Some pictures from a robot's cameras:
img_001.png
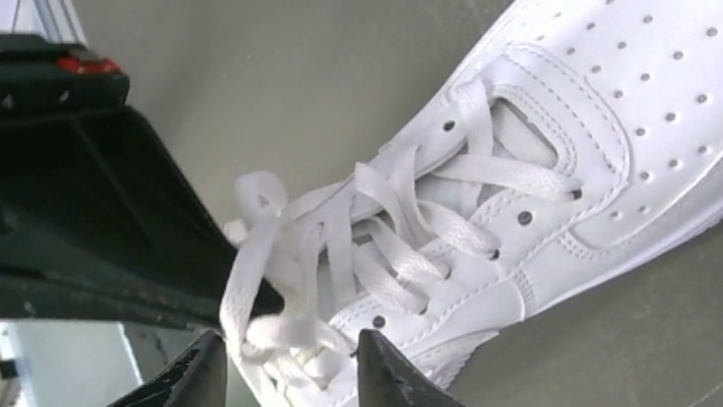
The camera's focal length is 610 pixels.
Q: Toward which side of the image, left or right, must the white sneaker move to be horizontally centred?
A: Left.
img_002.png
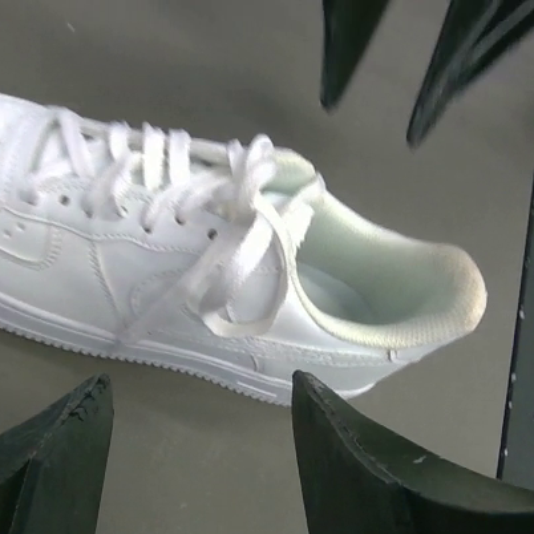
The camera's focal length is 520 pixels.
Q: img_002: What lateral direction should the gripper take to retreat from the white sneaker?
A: Right.
